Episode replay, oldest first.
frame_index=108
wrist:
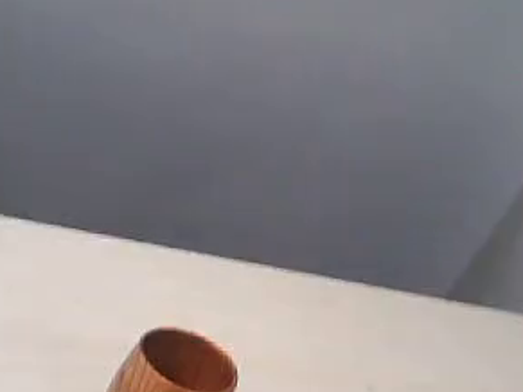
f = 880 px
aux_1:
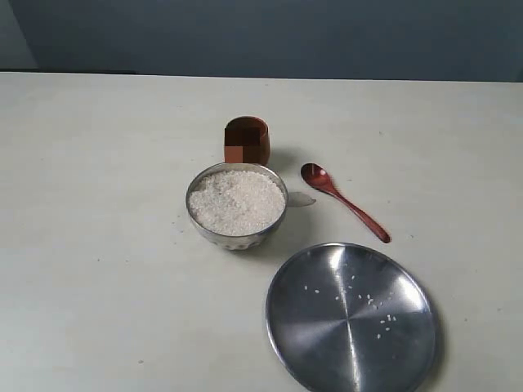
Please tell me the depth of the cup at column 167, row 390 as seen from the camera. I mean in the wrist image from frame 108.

approx. 20.4 in

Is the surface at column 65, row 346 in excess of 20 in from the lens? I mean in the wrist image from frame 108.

yes

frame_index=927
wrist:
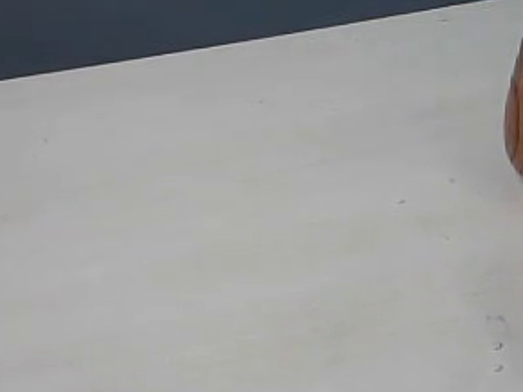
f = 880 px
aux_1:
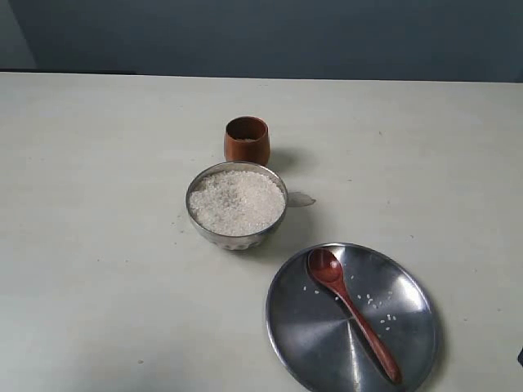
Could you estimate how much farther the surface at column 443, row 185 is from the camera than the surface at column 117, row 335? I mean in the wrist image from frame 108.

approx. 24.2 in

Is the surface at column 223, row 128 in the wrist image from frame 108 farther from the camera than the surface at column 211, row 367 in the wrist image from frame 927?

yes

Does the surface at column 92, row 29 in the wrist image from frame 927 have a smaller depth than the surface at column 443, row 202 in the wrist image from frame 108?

yes

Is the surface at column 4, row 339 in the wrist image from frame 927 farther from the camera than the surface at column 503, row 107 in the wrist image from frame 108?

no

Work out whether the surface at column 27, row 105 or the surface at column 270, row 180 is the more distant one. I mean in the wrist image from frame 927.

the surface at column 27, row 105

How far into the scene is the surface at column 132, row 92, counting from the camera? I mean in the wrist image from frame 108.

approx. 41.2 in

